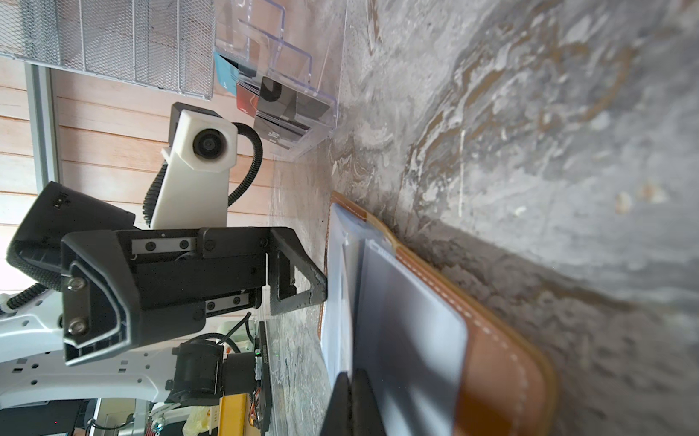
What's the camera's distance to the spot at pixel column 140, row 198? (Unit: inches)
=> 26.0 inches or so.
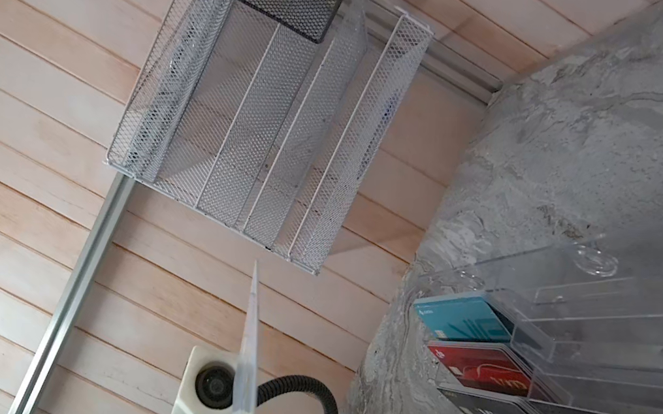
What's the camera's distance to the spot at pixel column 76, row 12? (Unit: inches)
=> 24.6 inches or so.
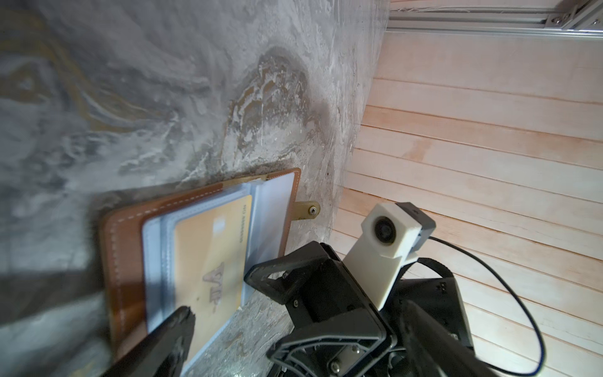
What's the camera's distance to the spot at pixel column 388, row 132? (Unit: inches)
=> 24.6 inches or so.
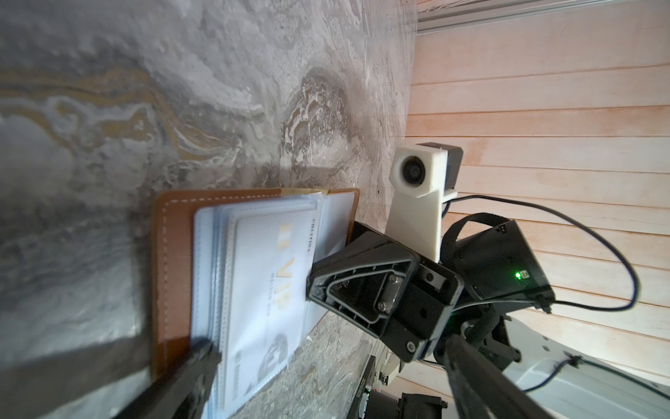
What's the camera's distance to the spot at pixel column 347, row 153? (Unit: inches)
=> 9.1 inches or so.
